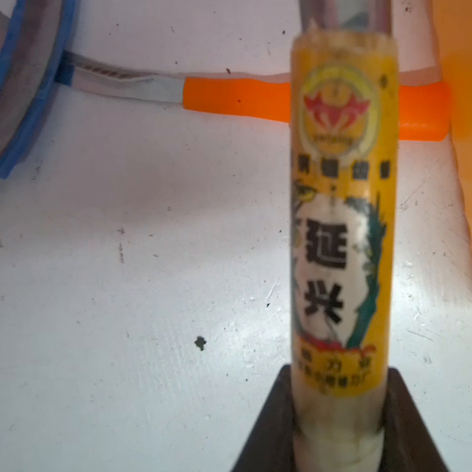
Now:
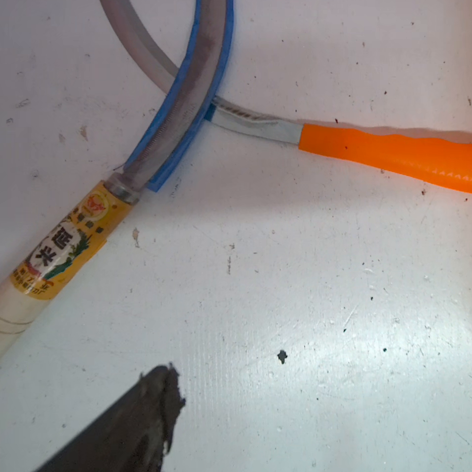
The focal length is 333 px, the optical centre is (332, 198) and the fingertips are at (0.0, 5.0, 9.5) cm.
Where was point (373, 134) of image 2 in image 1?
[272, 83]
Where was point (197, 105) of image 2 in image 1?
[43, 65]
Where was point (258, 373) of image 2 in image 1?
[175, 364]
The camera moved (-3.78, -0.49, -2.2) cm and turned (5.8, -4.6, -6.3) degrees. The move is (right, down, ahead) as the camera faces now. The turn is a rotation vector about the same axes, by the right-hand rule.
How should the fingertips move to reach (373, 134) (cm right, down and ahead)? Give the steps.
Same point in image 1: (272, 83)
Lens distortion: small
Without the rotation = (272, 83) rotated by (-5.8, 4.6, 6.3) degrees = (311, 116)
Shift in x = 311 - 373 = -62 px
Pixels from centre = 311 - 332 = -21 px
Depth = (focal length * move right - pixels from centre * move ahead) / shift = (333 * (-3.78) - (-21) * (-2.2)) / (-62) = (-1258.74 - 46.2) / (-62) = -1304.94 / (-62) = 21.0 cm
Right of the camera ~ 2.6 cm
Down from the camera ~ -3.7 cm
Offset = (right, down, depth) - fingertips = (2.6, -3.7, 21.0) - (0.0, 5.0, 9.5) = (2.6, -8.7, 11.5) cm
Would closing now pinch that exact spot? no
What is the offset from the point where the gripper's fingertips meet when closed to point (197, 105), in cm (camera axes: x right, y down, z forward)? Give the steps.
Same point in image 1: (43, 65)
Lens distortion: small
Without the rotation = (43, 65) rotated by (-5.8, 4.6, 6.3) degrees = (109, 83)
Shift in x = 109 - 197 = -88 px
Pixels from centre = 109 - 332 = -223 px
Depth = (focal length * move right - pixels from centre * move ahead) / shift = (333 * (-3.78) - (-223) * (-2.2)) / (-88) = (-1258.74 - 490.6) / (-88) = -1749.34 / (-88) = 19.9 cm
Right of the camera ~ -8.1 cm
Down from the camera ~ -5.2 cm
Offset = (right, down, depth) - fingertips = (-8.1, -5.2, 19.9) - (0.0, 5.0, 9.5) = (-8.1, -10.2, 10.4) cm
Would closing now pinch that exact spot? no
